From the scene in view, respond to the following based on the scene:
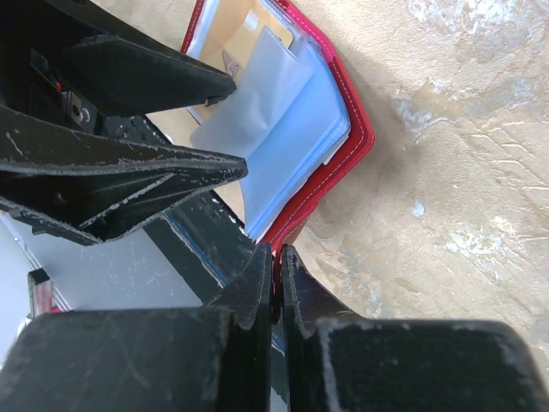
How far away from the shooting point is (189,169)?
0.151 m

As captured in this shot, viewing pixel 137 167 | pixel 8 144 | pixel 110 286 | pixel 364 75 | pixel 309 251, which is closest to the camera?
pixel 8 144

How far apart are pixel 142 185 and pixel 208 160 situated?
0.031 meters

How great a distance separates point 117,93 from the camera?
0.172 m

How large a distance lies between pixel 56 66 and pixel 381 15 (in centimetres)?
15.0

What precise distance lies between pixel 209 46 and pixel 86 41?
81 mm

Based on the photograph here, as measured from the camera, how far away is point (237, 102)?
189 millimetres

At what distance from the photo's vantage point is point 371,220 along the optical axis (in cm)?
19.2

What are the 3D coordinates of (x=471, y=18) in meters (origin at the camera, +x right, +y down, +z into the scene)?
(0.076, -0.077, 0.133)

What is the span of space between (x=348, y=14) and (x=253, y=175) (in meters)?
0.092

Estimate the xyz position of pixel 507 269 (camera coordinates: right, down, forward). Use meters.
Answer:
(0.108, 0.028, 0.159)

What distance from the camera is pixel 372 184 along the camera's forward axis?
18.5 centimetres

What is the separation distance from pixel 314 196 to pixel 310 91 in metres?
0.049

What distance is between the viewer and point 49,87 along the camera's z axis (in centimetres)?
15.4

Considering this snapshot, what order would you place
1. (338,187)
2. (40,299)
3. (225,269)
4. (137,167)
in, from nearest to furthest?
(137,167)
(338,187)
(225,269)
(40,299)

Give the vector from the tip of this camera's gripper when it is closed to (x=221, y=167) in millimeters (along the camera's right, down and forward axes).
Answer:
(-26, -38, 9)

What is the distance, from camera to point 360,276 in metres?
0.212

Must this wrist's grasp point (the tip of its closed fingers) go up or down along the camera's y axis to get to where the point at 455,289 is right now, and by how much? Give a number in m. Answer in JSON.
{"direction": "down", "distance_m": 0.024}

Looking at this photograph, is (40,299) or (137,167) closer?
(137,167)

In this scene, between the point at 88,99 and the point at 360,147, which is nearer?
the point at 360,147

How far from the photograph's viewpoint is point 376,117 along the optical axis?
170 millimetres

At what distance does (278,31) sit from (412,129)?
85 mm

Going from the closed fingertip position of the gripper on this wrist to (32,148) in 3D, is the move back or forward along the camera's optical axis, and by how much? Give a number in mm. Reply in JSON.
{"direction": "back", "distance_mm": 45}

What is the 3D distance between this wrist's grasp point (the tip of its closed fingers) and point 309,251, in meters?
0.084

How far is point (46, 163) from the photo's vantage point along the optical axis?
10.6 cm

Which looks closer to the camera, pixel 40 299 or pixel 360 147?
pixel 360 147

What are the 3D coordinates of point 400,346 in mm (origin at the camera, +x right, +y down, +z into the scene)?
(11, 13, 32)
